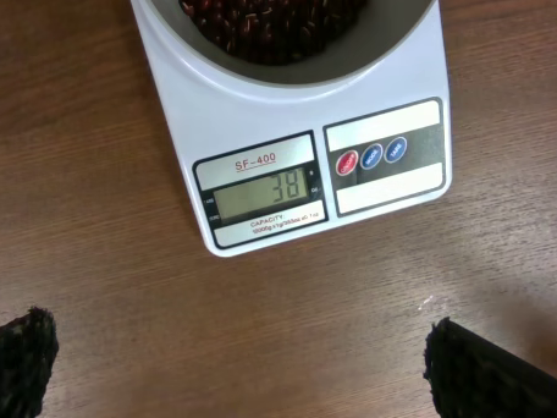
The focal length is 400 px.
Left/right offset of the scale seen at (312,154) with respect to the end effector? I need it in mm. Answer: Right by 35 mm.
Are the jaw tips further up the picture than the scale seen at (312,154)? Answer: Nope.
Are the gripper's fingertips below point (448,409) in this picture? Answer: Nope.
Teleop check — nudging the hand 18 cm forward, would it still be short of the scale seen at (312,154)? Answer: Nope.
